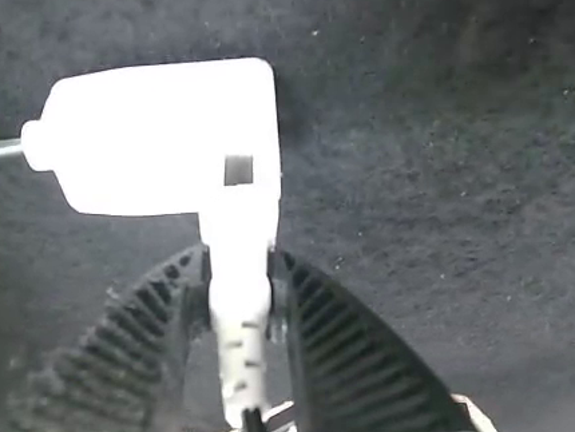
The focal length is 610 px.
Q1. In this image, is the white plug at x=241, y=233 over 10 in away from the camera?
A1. No.

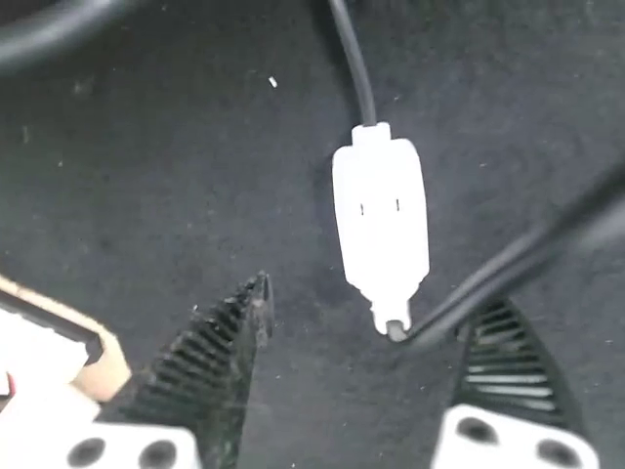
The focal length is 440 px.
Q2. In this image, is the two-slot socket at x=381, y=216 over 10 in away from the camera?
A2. No.

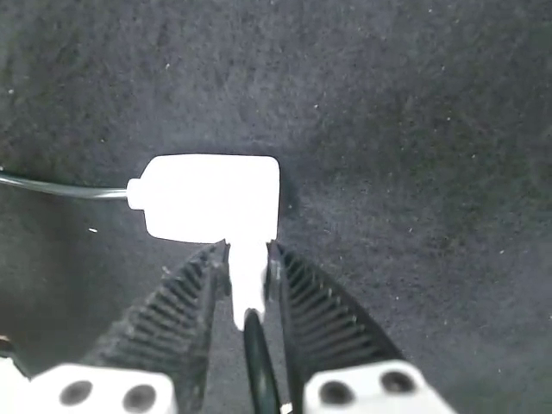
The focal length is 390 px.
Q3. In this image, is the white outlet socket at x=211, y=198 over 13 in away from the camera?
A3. No.

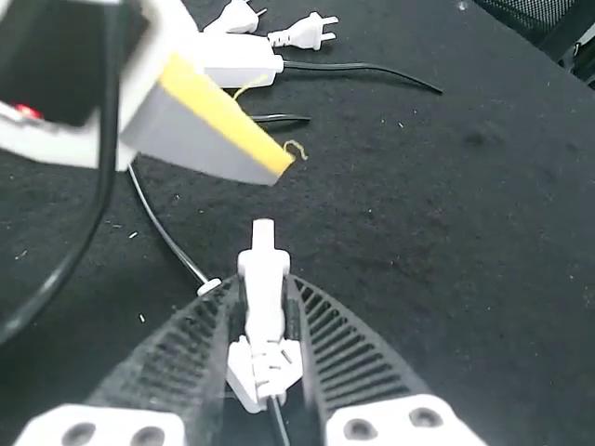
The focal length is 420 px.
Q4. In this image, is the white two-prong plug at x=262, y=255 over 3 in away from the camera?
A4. Yes.

